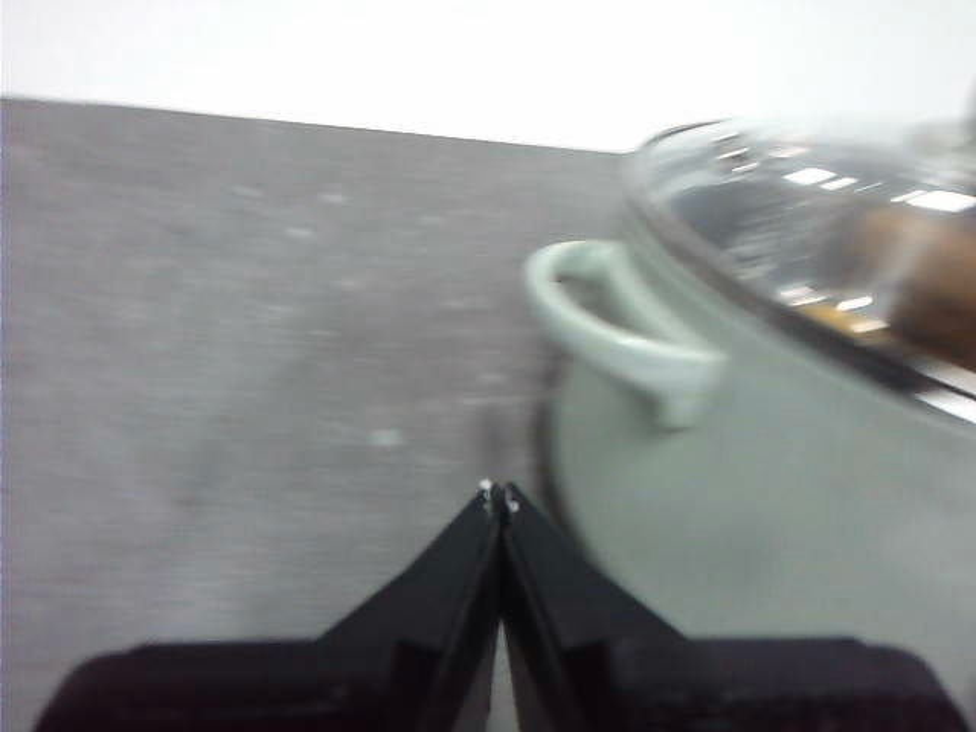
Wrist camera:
After going 50 centimetres forward, am I still short of the lid at 834,227? Return a boolean.
=> False
What's the sideways correction so the jaws line up with the lid at 834,227? Give it in centimetres.
=> I need to move sideways to line up with the lid at 834,227, and the move is 15.8 centimetres to the right.
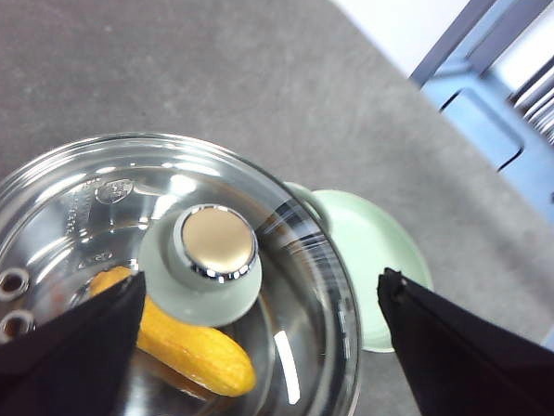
After going 43 centimetres forward, am I still short of the lid at 136,201? Return a boolean.
=> False
What's the sideways correction so the jaws line up with the lid at 136,201? Give it in centimetres.
=> I need to move sideways to line up with the lid at 136,201, and the move is 9.8 centimetres to the left.
